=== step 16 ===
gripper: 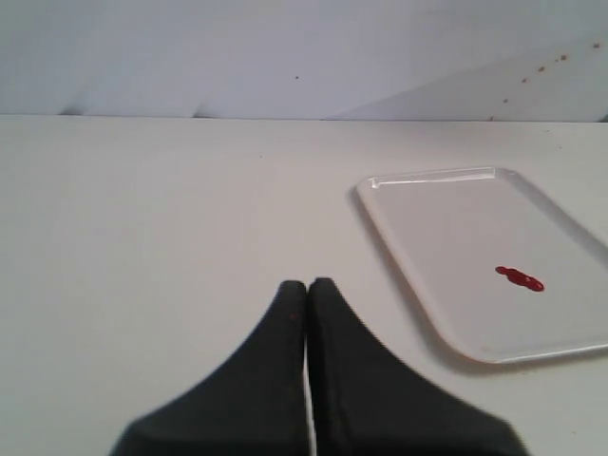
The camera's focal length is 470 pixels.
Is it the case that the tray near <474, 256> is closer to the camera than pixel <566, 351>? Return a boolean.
False

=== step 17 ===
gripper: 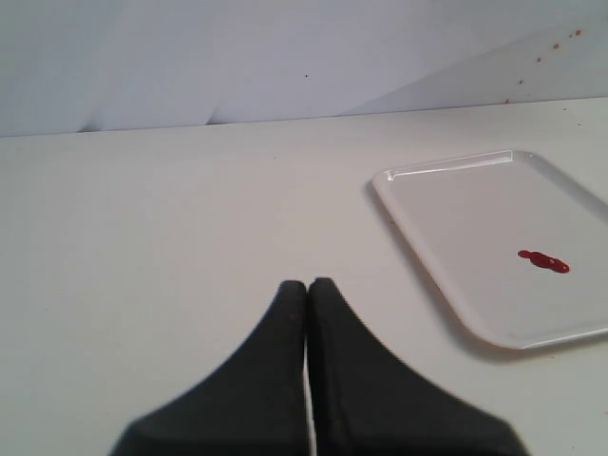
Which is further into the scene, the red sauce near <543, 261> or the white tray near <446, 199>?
The white tray

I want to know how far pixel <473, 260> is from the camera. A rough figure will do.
15 inches

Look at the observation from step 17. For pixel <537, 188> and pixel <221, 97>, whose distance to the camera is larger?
Pixel <221, 97>

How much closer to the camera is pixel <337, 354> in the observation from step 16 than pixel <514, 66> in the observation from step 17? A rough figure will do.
21 inches

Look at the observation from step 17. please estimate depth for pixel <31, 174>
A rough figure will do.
22 inches

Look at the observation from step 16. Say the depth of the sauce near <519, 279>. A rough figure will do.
15 inches

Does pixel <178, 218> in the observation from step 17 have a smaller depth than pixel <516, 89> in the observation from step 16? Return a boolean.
True

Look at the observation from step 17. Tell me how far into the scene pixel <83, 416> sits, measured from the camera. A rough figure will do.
11 inches

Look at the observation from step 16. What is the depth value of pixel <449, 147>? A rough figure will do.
23 inches

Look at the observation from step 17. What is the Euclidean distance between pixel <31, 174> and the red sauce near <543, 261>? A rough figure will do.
21 inches

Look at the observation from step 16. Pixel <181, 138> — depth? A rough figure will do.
23 inches

